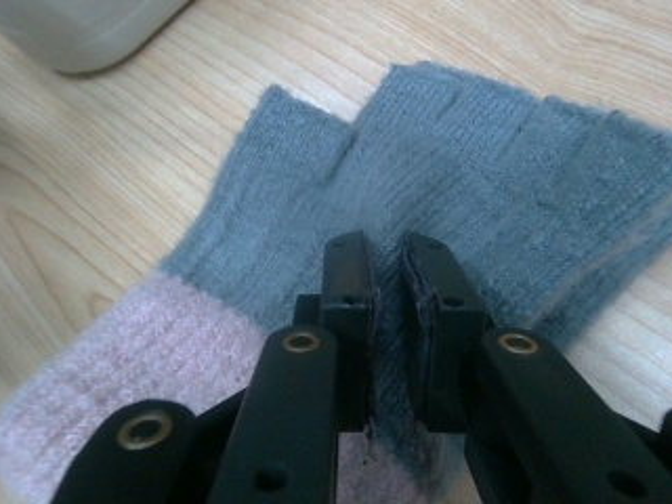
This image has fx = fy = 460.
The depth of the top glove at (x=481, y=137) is 12.7 cm.
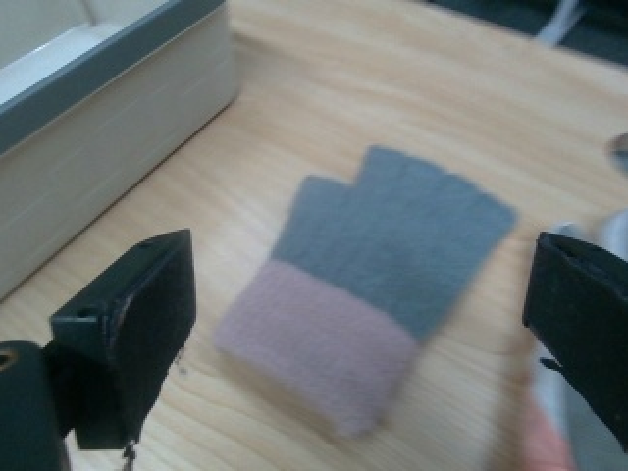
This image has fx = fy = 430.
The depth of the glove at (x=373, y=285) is 20.4 cm.
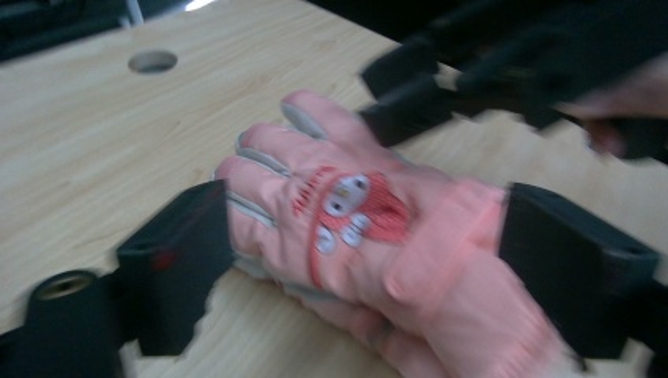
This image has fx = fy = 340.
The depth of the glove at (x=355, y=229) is 16.2 cm.
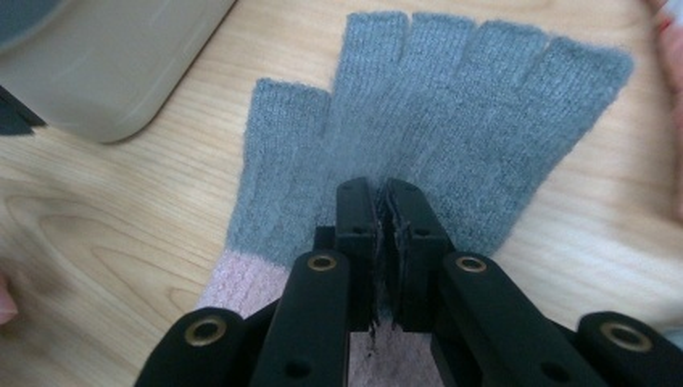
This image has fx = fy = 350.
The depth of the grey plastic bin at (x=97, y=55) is 15.1 cm.
